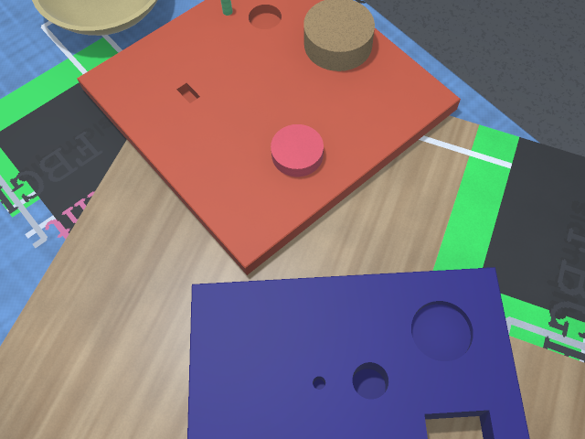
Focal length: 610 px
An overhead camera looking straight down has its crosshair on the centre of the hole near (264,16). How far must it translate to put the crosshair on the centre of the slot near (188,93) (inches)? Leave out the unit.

3

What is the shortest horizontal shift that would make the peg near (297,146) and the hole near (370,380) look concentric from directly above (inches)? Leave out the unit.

5

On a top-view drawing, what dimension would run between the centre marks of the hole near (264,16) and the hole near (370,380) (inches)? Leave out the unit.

9

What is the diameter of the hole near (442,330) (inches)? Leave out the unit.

1

